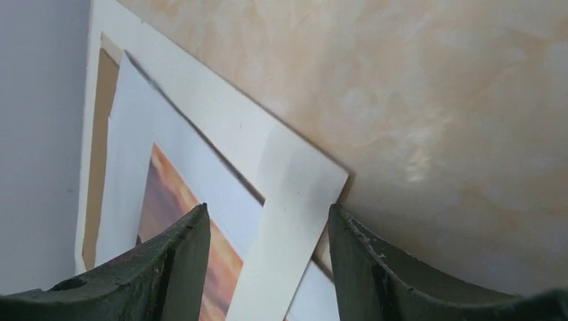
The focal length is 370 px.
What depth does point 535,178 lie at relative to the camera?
0.309 ft

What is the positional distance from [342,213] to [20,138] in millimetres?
501

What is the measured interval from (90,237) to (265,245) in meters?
0.354

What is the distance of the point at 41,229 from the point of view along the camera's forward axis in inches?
21.48

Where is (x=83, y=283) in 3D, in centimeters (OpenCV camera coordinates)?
(-3.9, 2.4, 7.2)

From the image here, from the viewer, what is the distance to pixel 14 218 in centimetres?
51.4

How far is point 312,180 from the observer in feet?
0.508

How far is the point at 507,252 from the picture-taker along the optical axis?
10.0cm

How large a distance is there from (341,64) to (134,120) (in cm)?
22.2

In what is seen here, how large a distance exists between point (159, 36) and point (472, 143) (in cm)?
22.7

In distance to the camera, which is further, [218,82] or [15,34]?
[15,34]

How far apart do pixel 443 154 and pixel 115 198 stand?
1.066 feet

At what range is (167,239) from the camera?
0.334ft

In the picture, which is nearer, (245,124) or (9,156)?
(245,124)

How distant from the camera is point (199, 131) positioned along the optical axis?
0.740 feet

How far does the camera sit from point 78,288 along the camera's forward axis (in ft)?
0.220

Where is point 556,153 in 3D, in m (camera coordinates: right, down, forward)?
(0.067, -0.002, 0.090)

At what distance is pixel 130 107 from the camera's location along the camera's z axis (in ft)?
1.022

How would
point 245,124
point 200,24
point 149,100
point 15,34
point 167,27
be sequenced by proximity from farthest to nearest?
point 15,34
point 149,100
point 167,27
point 200,24
point 245,124

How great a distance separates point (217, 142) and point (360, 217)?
104 mm

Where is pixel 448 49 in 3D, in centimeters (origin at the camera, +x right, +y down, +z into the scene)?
(4.8, -3.3, 10.8)

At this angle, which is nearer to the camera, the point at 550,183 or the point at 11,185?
the point at 550,183

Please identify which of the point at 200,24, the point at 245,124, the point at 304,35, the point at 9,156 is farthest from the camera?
the point at 9,156
